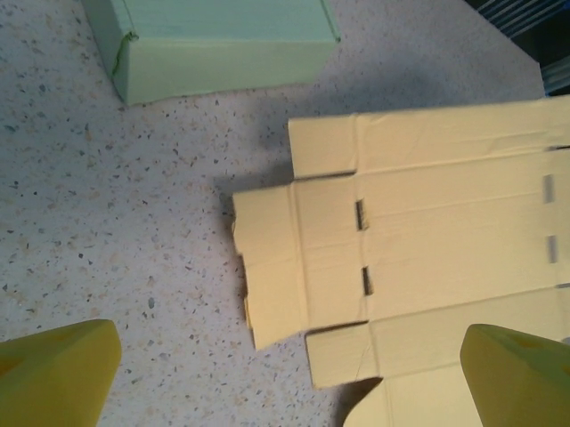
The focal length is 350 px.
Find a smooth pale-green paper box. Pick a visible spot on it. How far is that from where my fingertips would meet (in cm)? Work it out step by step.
Where the fingertips would meet: at (289, 340), depth ≈ 9.3 cm
Smooth pale-green paper box: at (163, 48), depth ≈ 16.9 cm
Forward = object depth - fingertip depth = 16.9 - 9.3 = 7.6 cm
Right of the fingertips ≈ -6.1 cm
Down from the fingertips ≈ -11.5 cm
Distance = sqrt(forward^2 + right^2 + down^2) = sqrt(7.6^2 + (-6.1)^2 + (-11.5)^2) = 15.1 cm
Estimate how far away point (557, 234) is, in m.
0.25
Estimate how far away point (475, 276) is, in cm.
24.4
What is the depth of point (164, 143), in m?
0.20
